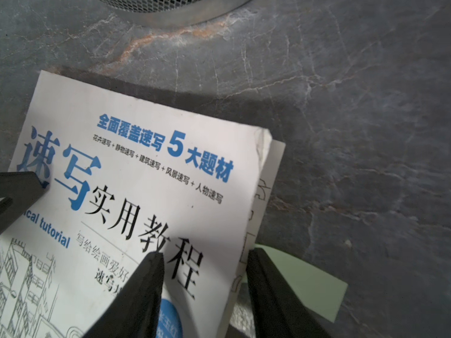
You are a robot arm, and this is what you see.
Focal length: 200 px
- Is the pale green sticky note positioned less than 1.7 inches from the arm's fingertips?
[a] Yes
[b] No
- [b] No
